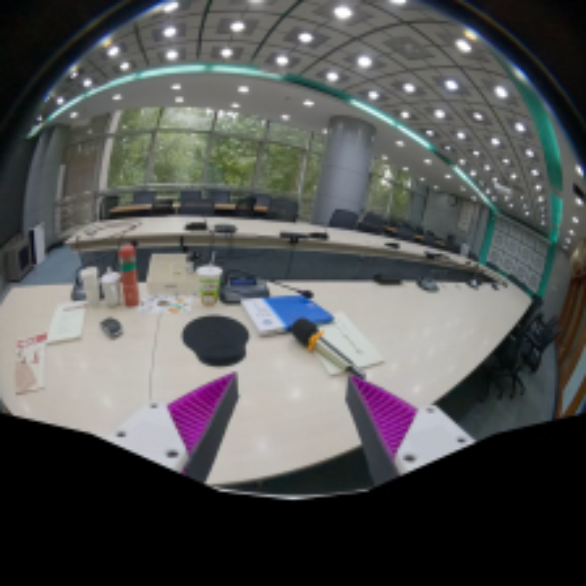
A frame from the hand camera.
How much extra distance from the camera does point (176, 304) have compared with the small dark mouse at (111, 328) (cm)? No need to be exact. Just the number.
24
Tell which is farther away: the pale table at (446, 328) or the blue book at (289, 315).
pale table
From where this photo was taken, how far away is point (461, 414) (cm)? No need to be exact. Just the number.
139
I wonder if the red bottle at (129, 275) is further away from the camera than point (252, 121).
Nope.
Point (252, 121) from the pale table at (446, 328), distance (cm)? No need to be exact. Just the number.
589
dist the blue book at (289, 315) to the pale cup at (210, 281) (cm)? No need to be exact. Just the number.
30
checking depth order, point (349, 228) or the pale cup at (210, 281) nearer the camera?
pale cup at (210, 281)
